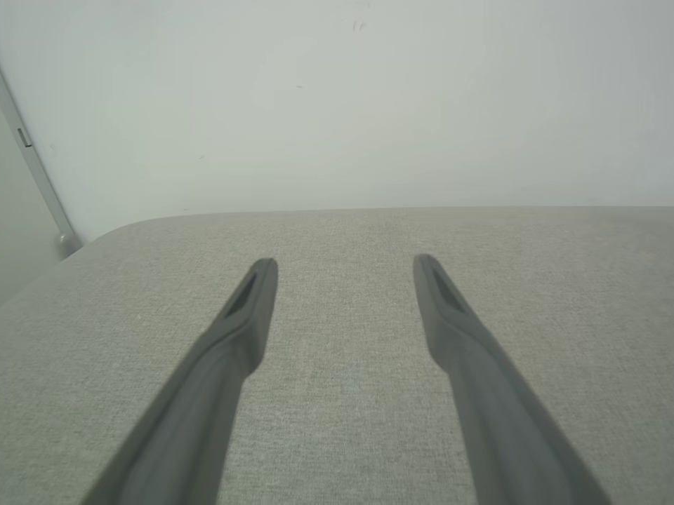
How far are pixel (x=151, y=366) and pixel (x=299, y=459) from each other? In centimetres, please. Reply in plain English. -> The actual distance between pixel (x=151, y=366) and pixel (x=299, y=459) is close to 13.8 centimetres.
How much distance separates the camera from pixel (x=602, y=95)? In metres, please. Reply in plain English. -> From the viewpoint of this photo, pixel (x=602, y=95) is 0.547 metres away.
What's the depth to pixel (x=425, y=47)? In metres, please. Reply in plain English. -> Relative to the camera, pixel (x=425, y=47) sits at a depth of 0.543 metres.
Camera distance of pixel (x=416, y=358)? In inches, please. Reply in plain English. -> The z-distance from the camera to pixel (x=416, y=358) is 9.8 inches.
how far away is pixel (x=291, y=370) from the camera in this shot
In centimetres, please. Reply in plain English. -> Pixel (x=291, y=370) is at a depth of 25.1 centimetres.
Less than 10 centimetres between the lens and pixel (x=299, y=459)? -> No.
